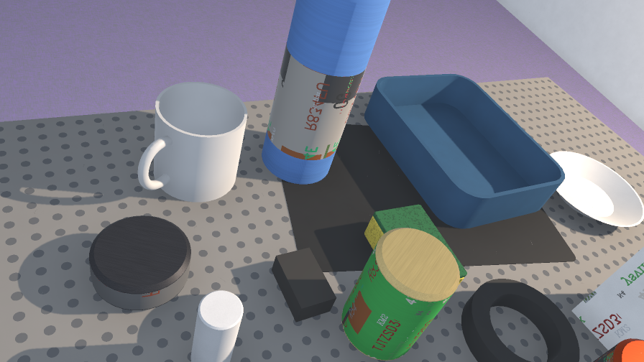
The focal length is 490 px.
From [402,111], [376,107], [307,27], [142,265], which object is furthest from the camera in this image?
[402,111]

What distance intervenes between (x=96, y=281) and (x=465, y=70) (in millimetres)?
2481

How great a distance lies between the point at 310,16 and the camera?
457mm

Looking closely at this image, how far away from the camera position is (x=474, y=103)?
2.549 ft

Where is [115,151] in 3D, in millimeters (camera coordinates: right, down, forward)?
(-234, -34, 556)

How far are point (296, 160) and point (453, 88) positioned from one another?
35.2 centimetres

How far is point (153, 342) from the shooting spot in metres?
0.413

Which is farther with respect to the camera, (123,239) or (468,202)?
(468,202)

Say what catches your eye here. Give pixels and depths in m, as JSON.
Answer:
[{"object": "can", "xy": [139, 262], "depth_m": 0.424}, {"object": "mug", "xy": [192, 154], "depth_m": 0.485}]

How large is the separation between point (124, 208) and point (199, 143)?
0.109 metres

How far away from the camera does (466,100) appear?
2.590 feet

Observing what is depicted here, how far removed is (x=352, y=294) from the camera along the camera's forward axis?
0.449m

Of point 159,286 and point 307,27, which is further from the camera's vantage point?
point 307,27

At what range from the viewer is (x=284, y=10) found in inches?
101.33

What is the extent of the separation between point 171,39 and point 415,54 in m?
1.239

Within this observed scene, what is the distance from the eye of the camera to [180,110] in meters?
0.543

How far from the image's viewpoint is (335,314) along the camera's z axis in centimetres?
47.7

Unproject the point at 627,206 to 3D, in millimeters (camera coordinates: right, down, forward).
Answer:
(444, 37, 715)
